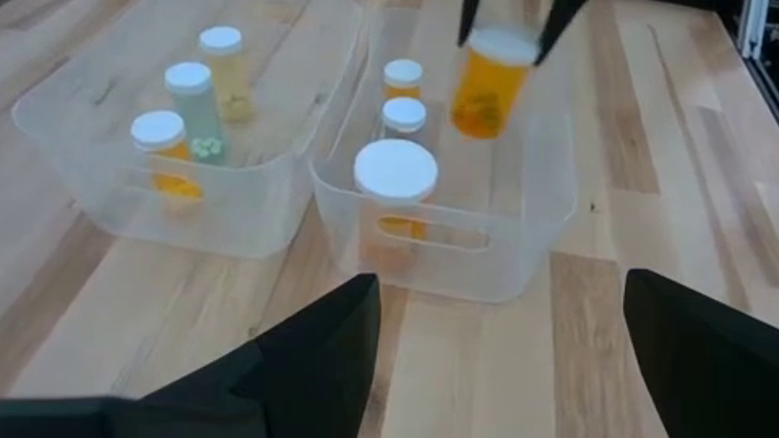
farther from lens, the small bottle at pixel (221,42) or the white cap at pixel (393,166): small bottle
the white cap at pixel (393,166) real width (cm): 4.4
